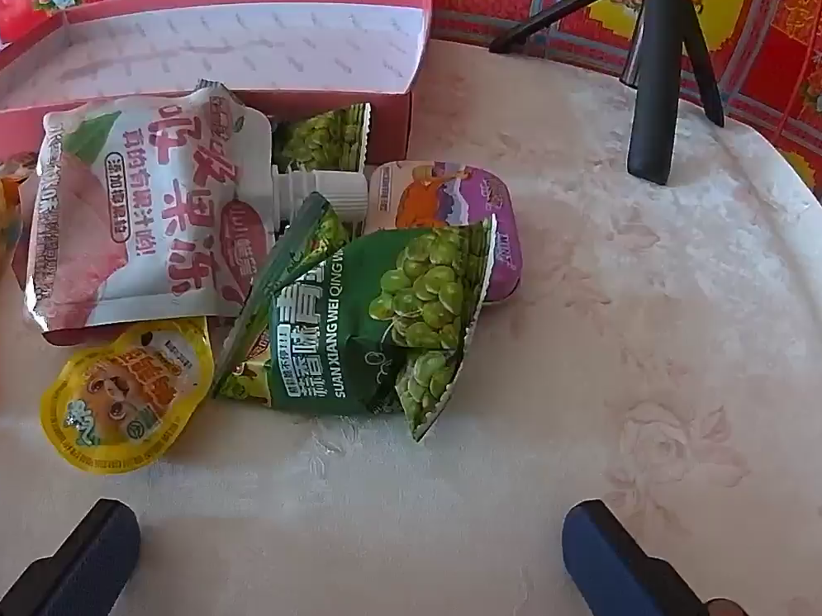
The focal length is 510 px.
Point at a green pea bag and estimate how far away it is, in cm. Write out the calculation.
Position in the image: (376, 324)
Opposite edges: (281, 289), (473, 334)
Span in pixels = sqrt((473 - 281)**2 + (334 - 289)**2) = 197 px
True span ~ 4.4 cm
Depth = focal length * true span / span in pixels = 510 * 4.4 / 197 = 11.4 cm
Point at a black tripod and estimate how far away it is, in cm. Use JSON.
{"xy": [665, 26], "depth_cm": 17.2}
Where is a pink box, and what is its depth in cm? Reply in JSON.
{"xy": [298, 48], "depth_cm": 25.8}
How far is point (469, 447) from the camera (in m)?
0.12
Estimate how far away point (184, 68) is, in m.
0.25
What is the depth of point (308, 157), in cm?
15.2
